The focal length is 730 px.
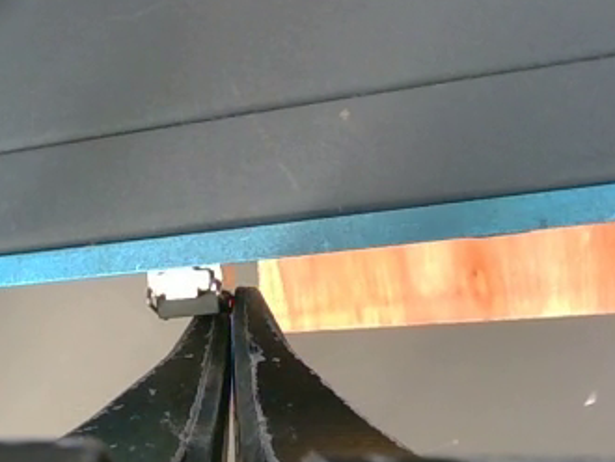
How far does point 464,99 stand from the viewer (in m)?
0.09

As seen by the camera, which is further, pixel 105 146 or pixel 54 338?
pixel 54 338

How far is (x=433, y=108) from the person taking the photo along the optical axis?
0.309ft

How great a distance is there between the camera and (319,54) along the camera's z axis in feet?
0.32

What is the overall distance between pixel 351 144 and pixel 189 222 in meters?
0.02

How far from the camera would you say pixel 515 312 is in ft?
1.23

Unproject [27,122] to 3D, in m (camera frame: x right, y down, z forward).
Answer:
(-0.041, -0.016, 0.103)

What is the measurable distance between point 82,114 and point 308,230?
3.6 cm

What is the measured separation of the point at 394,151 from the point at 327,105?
0.01 meters

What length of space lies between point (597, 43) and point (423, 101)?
0.071 feet

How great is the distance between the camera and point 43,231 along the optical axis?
10.3 centimetres

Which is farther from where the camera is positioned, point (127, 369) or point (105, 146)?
point (127, 369)

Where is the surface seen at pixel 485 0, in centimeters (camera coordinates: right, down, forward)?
(2.2, -2.9, 9.3)

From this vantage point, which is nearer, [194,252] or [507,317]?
[194,252]

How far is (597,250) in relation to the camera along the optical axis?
0.37 metres

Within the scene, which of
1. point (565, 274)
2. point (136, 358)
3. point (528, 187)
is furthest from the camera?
point (136, 358)

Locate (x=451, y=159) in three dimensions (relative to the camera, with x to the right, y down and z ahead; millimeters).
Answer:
(18, -9, 94)

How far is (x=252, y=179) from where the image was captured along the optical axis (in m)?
0.10

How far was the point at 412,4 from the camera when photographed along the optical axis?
9.5 centimetres

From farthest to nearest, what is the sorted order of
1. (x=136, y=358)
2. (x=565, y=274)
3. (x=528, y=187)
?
(x=136, y=358)
(x=565, y=274)
(x=528, y=187)

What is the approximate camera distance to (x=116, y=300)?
41.6cm

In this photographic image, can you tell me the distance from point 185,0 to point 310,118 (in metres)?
0.03
